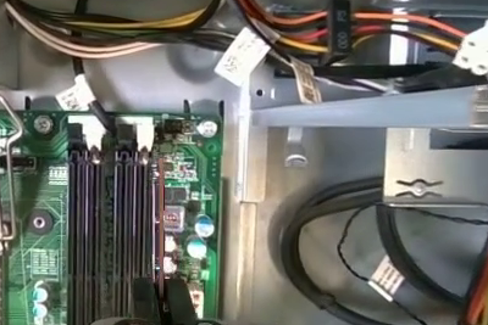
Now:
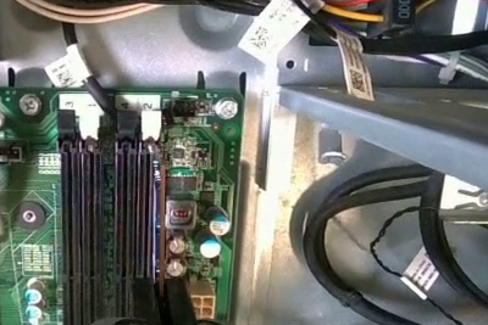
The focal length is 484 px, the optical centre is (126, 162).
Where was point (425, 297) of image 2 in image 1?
[391, 299]
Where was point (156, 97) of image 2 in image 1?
[149, 119]
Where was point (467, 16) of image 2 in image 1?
[400, 56]
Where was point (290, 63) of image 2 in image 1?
[260, 92]
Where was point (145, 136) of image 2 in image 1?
[140, 147]
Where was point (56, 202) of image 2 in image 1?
[63, 210]
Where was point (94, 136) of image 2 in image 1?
[98, 147]
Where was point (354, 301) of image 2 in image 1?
[329, 303]
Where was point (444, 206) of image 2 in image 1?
[387, 195]
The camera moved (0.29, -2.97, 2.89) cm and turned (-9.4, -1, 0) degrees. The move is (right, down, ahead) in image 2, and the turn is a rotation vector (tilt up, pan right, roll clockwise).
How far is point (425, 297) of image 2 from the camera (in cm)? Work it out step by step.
Same point in image 1: (391, 299)
Lens distortion: small
Corrected for the turn = (391, 299) rotated by (9.4, 1, 0) degrees = (393, 217)
Parallax in y = 217 - 297 = -80 px
Pixels from centre = 217 - 162 = 55 px
Depth = (focal length * move down - pixels from centre * move ahead) / parallax = (484 * (-2.97) - 55 * 2.89) / (-80) = (-1437.48 - 158.95) / (-80) = -1596.43 / (-80) = 20.0 cm
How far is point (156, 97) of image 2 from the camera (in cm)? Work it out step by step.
Same point in image 1: (149, 119)
Lens distortion: small
Corrected for the turn = (149, 119) rotated by (9.4, 1, 0) degrees = (158, 37)
Parallax in y = 37 - 97 = -60 px
Pixels from centre = 37 - 162 = -125 px
Depth = (focal length * move down - pixels from centre * move ahead) / parallax = (484 * (-2.97) - (-125) * 2.89) / (-60) = (-1437.48 - (-361.25)) / (-60) = -1076.23 / (-60) = 17.9 cm
